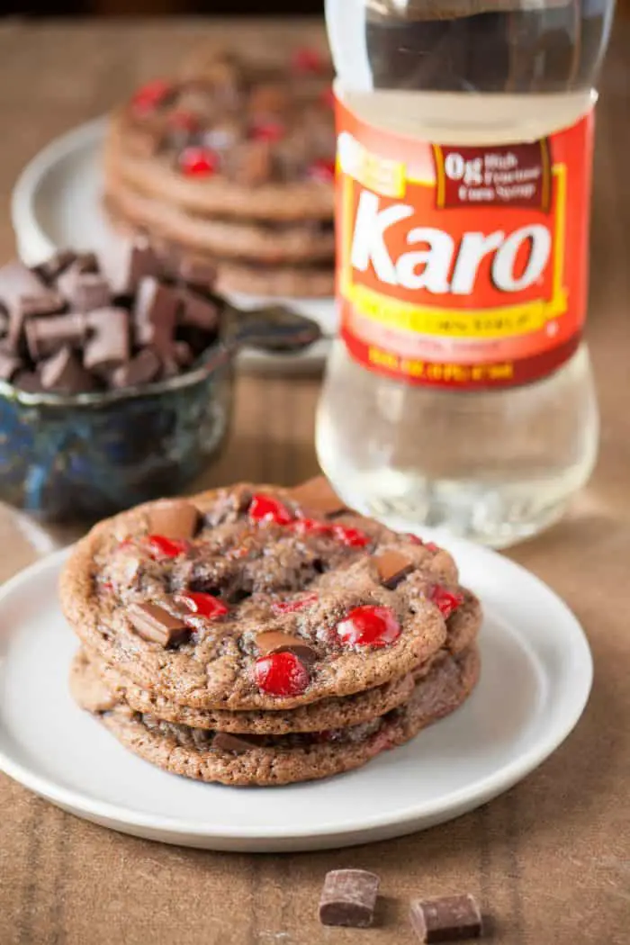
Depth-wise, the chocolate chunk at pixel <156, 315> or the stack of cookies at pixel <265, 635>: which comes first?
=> The stack of cookies.
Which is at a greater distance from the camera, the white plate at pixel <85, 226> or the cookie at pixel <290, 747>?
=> The white plate.
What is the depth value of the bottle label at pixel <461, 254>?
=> Roughly 0.594 m.
